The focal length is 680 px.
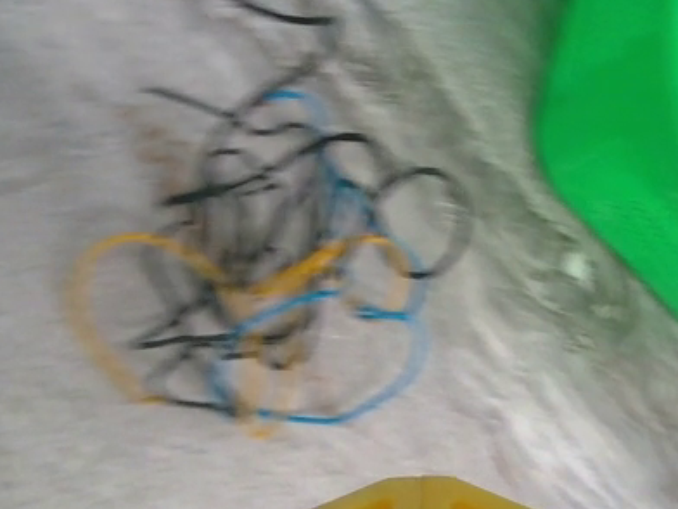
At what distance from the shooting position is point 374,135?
26.5cm

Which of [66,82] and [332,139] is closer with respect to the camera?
[66,82]

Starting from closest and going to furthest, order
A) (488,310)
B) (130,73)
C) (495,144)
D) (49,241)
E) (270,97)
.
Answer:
1. (49,241)
2. (130,73)
3. (270,97)
4. (488,310)
5. (495,144)

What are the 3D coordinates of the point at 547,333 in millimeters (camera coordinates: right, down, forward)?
(98, 37, 311)

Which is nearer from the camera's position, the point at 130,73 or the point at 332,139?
the point at 130,73

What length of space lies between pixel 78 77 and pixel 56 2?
2.2cm

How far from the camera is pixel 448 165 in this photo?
0.29 metres

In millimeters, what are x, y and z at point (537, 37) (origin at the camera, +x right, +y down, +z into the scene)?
(103, -113, 345)

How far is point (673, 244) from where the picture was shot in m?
0.30

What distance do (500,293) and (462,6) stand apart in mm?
134

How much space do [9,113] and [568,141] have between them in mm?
220

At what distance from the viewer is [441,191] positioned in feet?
0.93

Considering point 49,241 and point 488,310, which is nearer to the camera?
point 49,241

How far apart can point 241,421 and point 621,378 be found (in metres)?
0.22

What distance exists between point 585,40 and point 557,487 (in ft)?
0.68

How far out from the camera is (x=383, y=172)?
0.27 meters

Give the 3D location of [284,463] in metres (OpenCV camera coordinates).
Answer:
(-0.017, 0.067, 0.219)

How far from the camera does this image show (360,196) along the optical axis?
256 mm

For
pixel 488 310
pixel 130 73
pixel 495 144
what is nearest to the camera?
pixel 130 73

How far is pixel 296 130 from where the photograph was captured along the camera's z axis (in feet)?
0.80

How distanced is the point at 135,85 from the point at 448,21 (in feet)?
0.51

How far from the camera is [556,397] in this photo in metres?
0.31

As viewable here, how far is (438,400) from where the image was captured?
264 mm
